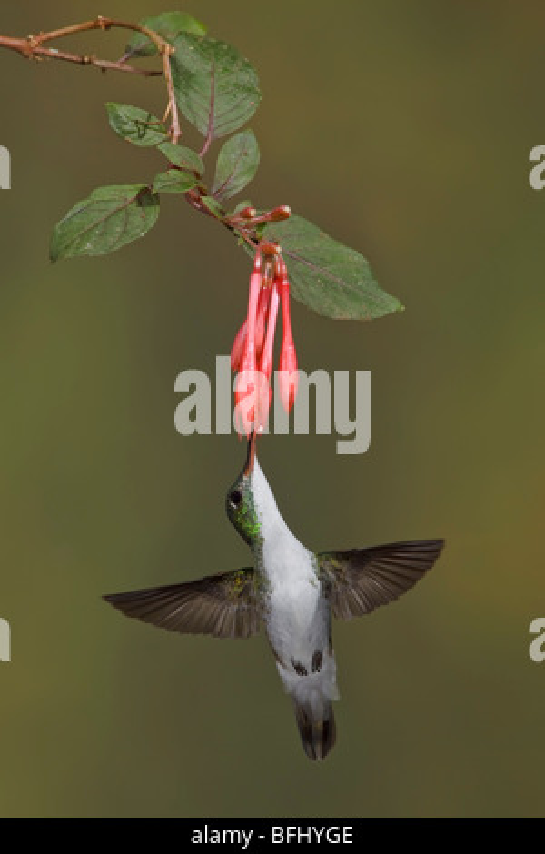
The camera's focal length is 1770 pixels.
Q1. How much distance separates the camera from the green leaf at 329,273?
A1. 45.3 cm

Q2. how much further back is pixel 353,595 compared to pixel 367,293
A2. 14.9 cm

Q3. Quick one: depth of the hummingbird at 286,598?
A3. 58.2 cm

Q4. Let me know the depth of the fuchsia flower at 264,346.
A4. 44.8 cm

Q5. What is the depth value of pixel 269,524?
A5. 54.2 cm

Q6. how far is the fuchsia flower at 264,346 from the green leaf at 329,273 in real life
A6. 2.6 cm

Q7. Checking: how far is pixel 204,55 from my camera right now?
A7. 45.8 cm

